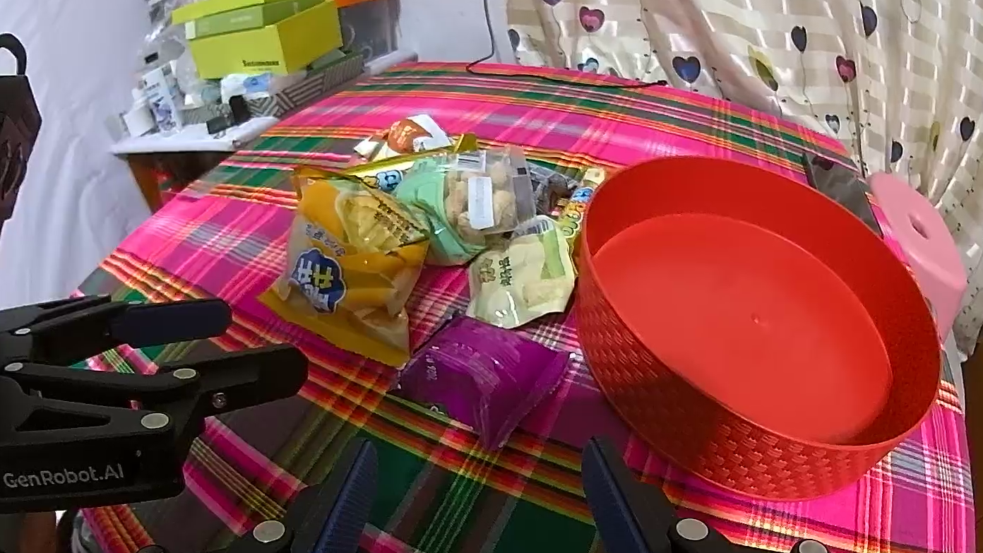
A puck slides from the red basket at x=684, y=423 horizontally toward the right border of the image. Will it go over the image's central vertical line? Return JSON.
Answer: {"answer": "no"}
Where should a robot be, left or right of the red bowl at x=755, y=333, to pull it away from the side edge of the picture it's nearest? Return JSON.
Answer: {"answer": "left"}
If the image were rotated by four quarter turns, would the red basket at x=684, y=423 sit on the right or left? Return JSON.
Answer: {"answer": "right"}
